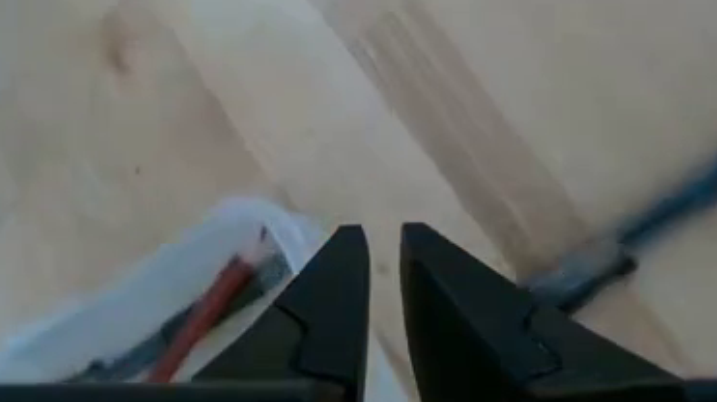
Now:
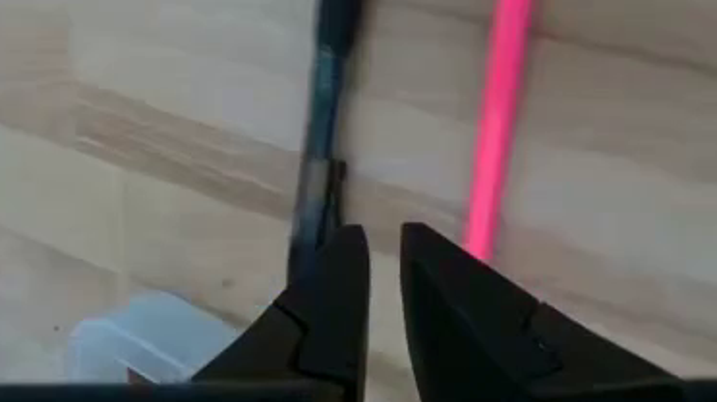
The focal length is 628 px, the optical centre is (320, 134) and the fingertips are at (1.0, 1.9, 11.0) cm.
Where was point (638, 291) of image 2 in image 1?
out of view
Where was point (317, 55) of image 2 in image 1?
out of view
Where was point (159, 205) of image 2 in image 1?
[383, 149]
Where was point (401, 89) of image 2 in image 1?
out of view
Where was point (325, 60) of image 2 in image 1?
out of view
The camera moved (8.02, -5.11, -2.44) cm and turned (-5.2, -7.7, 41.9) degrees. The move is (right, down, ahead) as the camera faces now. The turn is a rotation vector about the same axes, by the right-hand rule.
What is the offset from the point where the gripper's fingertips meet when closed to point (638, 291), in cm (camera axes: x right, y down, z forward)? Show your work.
In image 1: out of view, so can't triangulate
Estimated depth ≈ 14.1 cm
Right of the camera = (x − centre x) × depth ÷ focal length = (638 − 320) × 14.1 ÷ 628 = 7.1 cm
Down from the camera = (y − centre y) × depth ÷ focal length = (291 − 134) × 14.1 ÷ 628 = 3.5 cm
From the fingertips = (right, down, depth) − fingertips = (7.1, 3.5, 14.1) − (1.0, 1.9, 11.0) = (6.1, 1.6, 3.1) cm
Between the fingers? no
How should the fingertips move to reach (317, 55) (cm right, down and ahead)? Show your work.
In image 1: out of view, so can't triangulate
Estimated depth ≈ 14.6 cm
Right of the camera = (x − centre x) × depth ÷ focal length = (317 − 320) × 14.6 ÷ 628 = -0.1 cm
Down from the camera = (y − centre y) × depth ÷ focal length = (55 − 134) × 14.6 ÷ 628 = -1.8 cm
From the fingertips = (right, down, depth) − fingertips = (-0.1, -1.8, 14.6) − (1.0, 1.9, 11.0) = (-1.1, -3.7, 3.6) cm
Between the fingers? no
